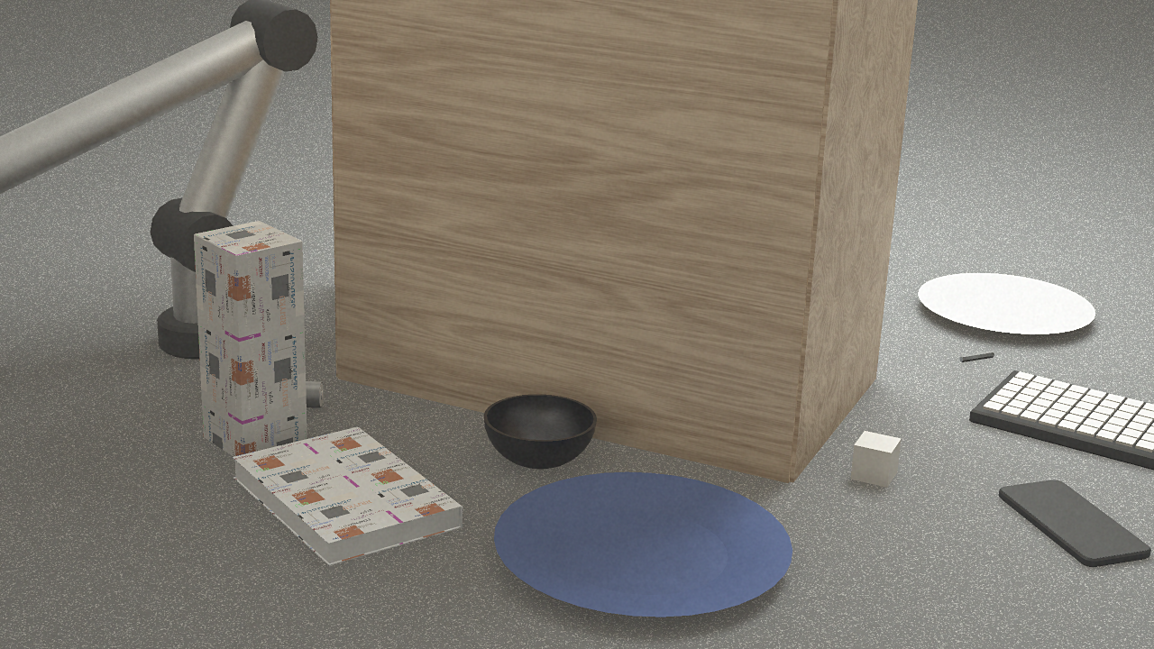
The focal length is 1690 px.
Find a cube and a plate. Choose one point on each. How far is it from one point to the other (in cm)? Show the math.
Cube: pixel (875, 459), depth ≈ 154.9 cm
Plate: pixel (643, 544), depth ≈ 142.6 cm
Difference across the image ≈ 22.7 cm
Depth difference = 154.9 - 142.6 = 12.3 cm
Total distance = √(difference across the image² + depth difference²) = √(22.7² + 12.3²) = 25.8 cm
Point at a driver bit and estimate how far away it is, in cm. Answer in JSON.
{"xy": [976, 356], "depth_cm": 184.9}
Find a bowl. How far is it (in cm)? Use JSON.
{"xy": [539, 425], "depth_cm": 161.5}
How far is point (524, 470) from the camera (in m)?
1.56
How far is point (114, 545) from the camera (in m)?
1.40
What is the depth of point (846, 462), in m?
1.60
